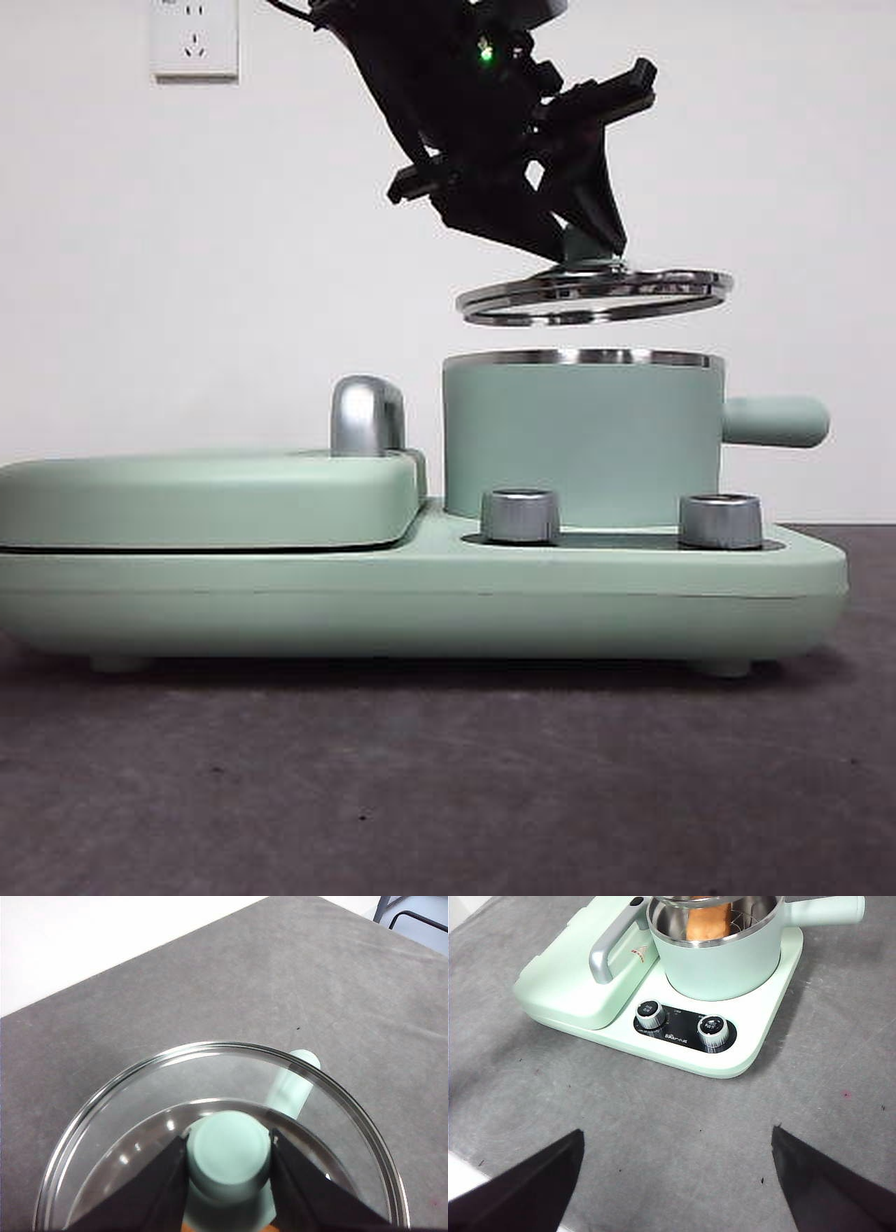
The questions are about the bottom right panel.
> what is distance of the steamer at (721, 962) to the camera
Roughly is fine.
approx. 34 cm
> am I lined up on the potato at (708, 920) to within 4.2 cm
no
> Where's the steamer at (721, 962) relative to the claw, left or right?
right
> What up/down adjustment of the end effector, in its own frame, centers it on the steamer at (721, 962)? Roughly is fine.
up 5 cm
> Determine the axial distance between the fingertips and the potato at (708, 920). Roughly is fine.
approx. 28 cm
